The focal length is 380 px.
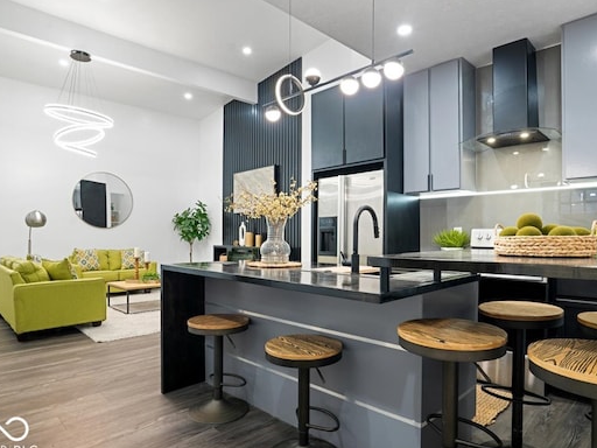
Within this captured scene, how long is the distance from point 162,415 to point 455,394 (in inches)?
72.2

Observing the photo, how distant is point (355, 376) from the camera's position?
1.95 metres

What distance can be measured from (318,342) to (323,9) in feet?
8.13

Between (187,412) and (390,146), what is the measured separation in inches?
121

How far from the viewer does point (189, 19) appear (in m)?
4.88

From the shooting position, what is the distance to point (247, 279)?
6.71ft

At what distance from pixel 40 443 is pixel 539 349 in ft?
8.16

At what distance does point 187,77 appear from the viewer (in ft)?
20.4

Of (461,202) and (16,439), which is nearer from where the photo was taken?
(16,439)

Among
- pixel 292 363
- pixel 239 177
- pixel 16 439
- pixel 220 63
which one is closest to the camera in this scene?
pixel 292 363

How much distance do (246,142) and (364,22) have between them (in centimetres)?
452

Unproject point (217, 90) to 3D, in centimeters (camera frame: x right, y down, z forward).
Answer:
(-137, -228, 661)

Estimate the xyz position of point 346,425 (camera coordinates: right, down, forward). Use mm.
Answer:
(255, 1044, 1976)

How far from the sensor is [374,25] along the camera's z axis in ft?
10.2

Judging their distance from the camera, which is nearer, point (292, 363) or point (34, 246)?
point (292, 363)

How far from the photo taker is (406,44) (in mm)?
3421

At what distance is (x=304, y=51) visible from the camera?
5.79 metres

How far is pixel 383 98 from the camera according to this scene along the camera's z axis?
4073 millimetres

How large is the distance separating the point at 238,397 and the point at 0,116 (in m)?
6.67

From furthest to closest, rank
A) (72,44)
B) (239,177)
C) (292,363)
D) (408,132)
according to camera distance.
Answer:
1. (239,177)
2. (72,44)
3. (408,132)
4. (292,363)

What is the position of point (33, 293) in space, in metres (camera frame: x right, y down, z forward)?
(-2.81, 0.74, 4.24)

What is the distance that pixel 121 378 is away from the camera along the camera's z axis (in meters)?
3.09

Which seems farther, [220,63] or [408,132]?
[220,63]
